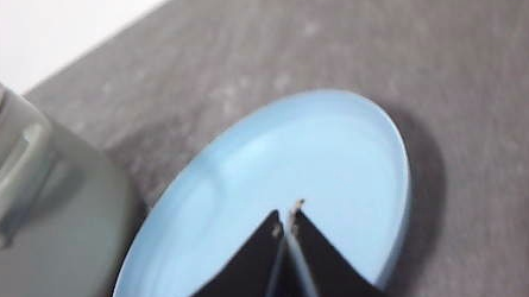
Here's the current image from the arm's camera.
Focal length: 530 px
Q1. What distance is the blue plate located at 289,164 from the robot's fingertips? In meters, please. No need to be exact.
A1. 0.22 meters

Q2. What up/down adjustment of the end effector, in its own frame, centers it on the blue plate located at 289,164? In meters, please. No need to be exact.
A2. down 0.08 meters

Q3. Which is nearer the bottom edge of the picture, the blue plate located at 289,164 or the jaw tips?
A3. the jaw tips

